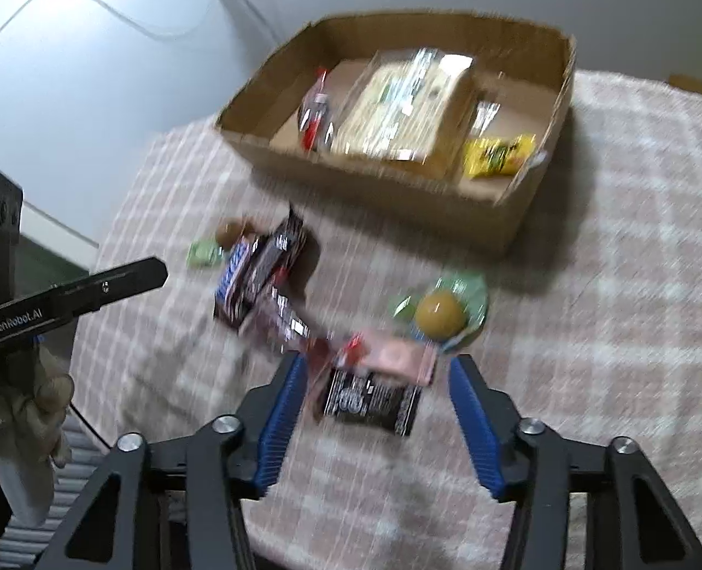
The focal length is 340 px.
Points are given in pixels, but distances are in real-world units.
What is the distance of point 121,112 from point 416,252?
21.75 inches

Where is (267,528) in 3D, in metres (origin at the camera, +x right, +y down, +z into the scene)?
(-0.059, 0.163, 0.178)

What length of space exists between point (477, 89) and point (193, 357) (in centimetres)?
31.1

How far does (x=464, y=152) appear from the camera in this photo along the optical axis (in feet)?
0.68

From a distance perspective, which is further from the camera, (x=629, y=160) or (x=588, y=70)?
(x=588, y=70)

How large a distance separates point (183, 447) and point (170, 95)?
657mm

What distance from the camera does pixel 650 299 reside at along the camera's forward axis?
0.14m

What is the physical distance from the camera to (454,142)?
201 mm

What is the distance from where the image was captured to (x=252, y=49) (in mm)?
647

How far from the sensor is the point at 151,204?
0.38 metres

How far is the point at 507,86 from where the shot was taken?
0.704ft

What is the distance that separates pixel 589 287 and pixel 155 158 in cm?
55.6

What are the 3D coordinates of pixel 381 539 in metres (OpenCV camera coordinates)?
(0.015, 0.145, 0.151)

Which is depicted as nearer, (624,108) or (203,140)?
(624,108)

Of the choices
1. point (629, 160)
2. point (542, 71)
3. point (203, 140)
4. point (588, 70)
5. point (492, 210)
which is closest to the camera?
point (492, 210)

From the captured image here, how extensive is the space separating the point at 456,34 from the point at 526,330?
0.773 feet

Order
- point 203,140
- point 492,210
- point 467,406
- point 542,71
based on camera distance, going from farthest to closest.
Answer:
point 203,140, point 542,71, point 492,210, point 467,406

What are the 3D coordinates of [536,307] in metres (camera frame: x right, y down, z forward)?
(0.102, 0.013, 0.166)

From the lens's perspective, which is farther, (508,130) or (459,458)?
(508,130)

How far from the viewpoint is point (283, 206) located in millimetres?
271

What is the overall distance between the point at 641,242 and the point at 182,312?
1.168 ft

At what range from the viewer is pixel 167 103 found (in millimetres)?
497

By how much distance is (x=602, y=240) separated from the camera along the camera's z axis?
159 mm
